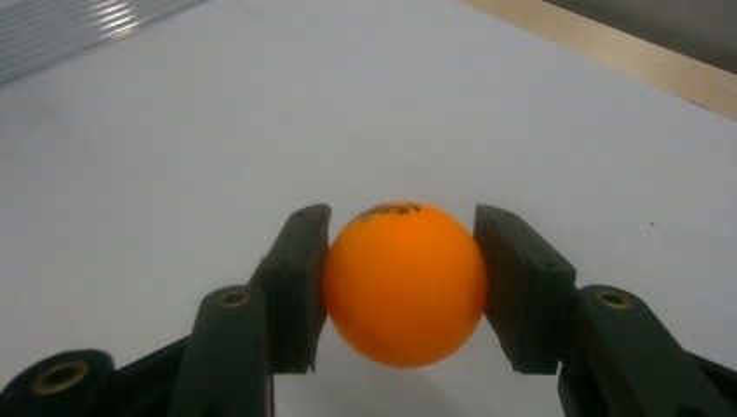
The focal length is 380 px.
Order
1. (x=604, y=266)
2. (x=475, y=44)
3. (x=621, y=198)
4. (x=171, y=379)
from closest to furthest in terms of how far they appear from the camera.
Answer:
1. (x=171, y=379)
2. (x=604, y=266)
3. (x=621, y=198)
4. (x=475, y=44)

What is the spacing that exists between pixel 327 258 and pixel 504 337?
0.041m

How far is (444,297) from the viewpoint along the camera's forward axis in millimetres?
73

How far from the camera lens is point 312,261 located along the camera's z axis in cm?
7.5

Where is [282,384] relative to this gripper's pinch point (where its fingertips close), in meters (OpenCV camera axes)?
(-0.042, 0.062, 0.033)

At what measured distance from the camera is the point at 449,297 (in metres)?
0.073

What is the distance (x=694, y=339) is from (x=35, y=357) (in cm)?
27.0

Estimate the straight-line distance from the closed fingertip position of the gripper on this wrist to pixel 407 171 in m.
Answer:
0.100

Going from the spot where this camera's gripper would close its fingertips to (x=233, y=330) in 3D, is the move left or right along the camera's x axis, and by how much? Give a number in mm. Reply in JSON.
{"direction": "left", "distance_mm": 29}

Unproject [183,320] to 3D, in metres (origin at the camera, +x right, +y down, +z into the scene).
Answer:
(-0.077, 0.047, 0.158)

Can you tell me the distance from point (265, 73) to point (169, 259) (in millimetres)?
140

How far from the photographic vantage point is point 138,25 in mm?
277

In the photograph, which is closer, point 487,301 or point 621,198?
point 487,301

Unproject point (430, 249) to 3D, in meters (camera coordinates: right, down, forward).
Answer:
(0.012, 0.008, 0.074)

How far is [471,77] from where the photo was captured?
0.845 ft

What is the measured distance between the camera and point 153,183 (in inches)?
7.79

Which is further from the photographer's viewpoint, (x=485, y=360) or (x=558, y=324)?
(x=485, y=360)

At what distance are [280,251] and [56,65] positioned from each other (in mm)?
277

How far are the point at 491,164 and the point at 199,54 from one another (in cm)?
21.0

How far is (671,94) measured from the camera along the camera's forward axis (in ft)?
0.832

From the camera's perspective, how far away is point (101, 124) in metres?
0.222

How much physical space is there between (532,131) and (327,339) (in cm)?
17.1

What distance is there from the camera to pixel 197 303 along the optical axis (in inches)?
6.39

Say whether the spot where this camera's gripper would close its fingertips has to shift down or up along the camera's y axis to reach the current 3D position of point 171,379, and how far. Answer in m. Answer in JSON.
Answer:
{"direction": "down", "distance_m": 0.022}

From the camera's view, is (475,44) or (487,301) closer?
(487,301)

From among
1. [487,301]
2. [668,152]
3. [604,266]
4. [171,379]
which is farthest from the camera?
[668,152]

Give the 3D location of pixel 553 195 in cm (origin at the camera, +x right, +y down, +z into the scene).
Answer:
(9.9, -0.7, 20.2)
